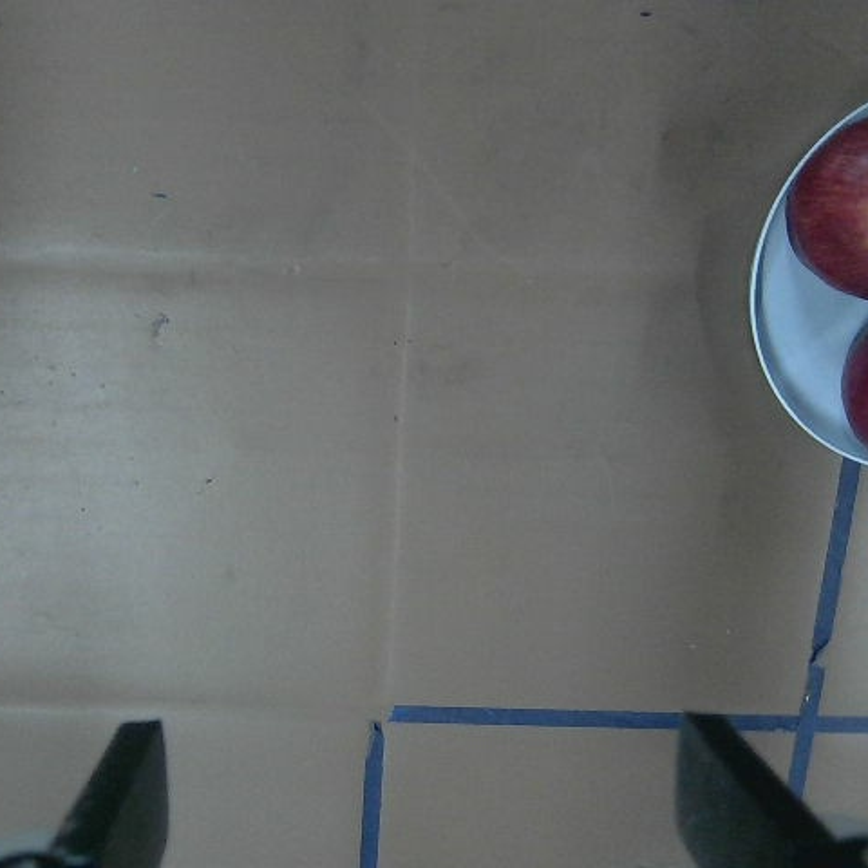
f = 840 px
Where do I need to move, side to side and up and down, to be pointing at the apple at (859, 194), in mm? Tell me briefly.
Move 190 millimeters to the right and 133 millimeters up.
What forward advance puts the fingertips level with the apple at (859, 194), in mm? Tell me briefly.
The apple at (859, 194) is 192 millimeters ahead.
